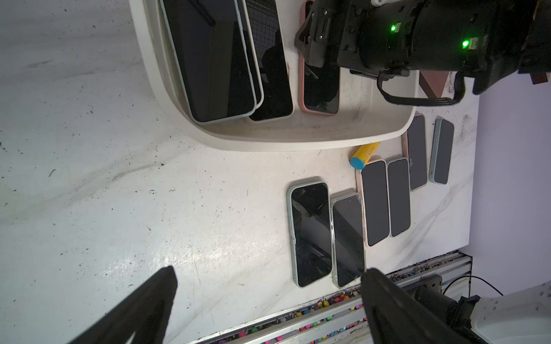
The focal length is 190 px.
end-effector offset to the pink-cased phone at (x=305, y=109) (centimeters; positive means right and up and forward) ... (5.2, 3.2, 23.6)
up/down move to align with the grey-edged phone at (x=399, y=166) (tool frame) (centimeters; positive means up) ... -8.9
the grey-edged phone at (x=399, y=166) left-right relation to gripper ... right
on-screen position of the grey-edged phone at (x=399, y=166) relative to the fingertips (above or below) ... above
